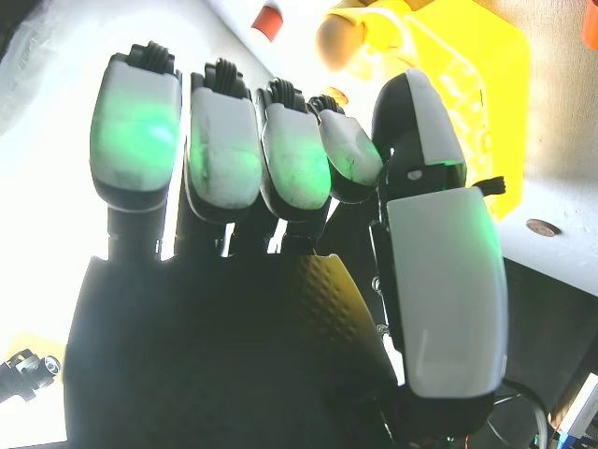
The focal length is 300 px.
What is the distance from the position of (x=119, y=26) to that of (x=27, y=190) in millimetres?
249

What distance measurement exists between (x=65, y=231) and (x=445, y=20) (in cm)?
49.5

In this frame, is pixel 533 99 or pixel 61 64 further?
pixel 61 64

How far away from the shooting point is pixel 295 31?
0.361 m

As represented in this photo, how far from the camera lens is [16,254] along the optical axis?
36.9 cm

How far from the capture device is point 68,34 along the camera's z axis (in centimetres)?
35.9

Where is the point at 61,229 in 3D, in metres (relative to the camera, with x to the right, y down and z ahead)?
(-0.330, -0.005, 0.394)

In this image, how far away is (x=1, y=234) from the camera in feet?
1.187

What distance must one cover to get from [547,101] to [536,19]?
3.30 inches

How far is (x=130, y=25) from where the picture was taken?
38.7 centimetres

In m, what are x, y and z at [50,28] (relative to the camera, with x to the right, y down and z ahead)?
(-0.316, -0.258, 0.352)

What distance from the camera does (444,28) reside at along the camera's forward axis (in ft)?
0.684

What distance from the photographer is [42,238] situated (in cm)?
38.4

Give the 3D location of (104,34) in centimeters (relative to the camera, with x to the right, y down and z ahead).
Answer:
(-26.1, -26.3, 37.4)

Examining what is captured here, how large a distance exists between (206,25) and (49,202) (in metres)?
0.340

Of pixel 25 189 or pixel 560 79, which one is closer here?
pixel 560 79

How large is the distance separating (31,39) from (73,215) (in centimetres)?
22.4

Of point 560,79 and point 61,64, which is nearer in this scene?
point 560,79

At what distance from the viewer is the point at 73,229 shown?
0.401 metres

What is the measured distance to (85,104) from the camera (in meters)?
0.381

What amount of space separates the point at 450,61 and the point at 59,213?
492 millimetres
